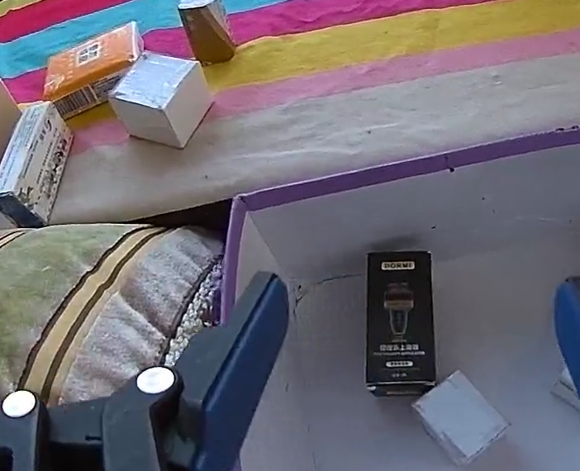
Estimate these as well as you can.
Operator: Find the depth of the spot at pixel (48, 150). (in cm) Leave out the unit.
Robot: 29.1
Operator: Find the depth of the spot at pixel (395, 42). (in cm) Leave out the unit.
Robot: 30.1
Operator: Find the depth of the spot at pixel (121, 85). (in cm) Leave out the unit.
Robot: 28.0
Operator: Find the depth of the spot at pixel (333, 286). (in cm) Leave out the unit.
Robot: 33.7
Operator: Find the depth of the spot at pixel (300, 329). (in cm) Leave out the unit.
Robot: 32.9
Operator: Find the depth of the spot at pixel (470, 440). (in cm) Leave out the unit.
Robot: 23.9
